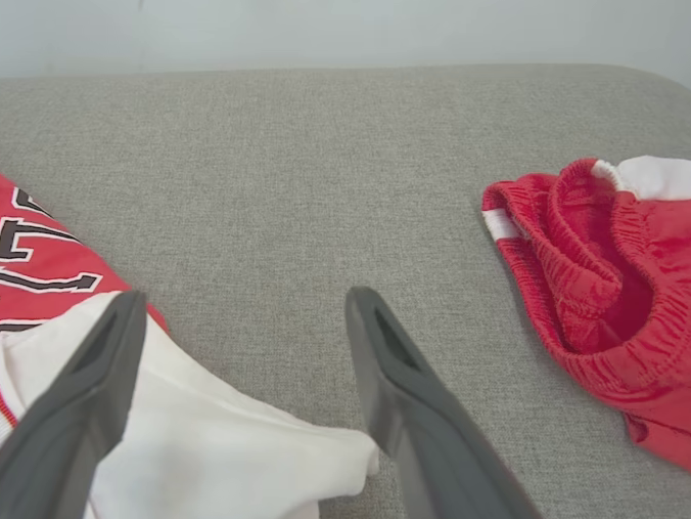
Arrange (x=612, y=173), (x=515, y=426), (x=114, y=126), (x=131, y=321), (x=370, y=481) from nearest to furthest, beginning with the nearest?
(x=131, y=321) < (x=370, y=481) < (x=515, y=426) < (x=612, y=173) < (x=114, y=126)

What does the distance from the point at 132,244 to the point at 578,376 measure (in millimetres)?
217

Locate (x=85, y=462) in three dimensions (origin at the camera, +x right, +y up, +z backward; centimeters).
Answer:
(-3.9, -3.1, -6.9)

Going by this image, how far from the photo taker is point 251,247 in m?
0.258

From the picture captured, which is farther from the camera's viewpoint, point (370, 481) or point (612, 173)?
point (612, 173)

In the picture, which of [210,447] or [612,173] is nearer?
[210,447]

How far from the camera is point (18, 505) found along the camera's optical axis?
5.4 cm

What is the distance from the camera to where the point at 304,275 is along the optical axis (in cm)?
25.0

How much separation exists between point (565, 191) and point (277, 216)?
14.4 centimetres

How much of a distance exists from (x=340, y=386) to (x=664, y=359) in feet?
0.397

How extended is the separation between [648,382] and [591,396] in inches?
1.20

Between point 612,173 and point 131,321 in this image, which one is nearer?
point 131,321

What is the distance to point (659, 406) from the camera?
21.3 centimetres

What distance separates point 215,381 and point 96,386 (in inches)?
4.41

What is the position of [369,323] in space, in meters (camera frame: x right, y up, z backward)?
(0.004, -0.012, -0.098)

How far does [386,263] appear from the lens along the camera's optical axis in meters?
0.261

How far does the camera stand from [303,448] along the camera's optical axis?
149mm

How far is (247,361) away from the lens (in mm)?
217

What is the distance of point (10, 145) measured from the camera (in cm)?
30.0

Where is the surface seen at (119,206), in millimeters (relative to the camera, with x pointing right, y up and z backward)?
(-129, 31, -269)

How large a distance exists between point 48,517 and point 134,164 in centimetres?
27.2

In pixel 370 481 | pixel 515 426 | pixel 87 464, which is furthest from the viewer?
pixel 515 426

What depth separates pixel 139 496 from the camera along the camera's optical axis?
0.138 m
